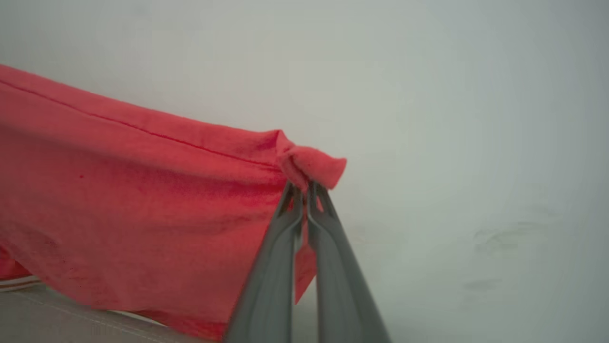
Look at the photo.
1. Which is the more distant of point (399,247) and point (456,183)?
Point (399,247).
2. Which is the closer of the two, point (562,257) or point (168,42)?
Point (168,42).
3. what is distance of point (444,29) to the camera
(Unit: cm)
19.9 cm.
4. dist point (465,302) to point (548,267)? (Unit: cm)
11.9 cm.
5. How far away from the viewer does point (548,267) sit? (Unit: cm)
29.6 cm.
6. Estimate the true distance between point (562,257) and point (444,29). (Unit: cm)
33.6 cm.
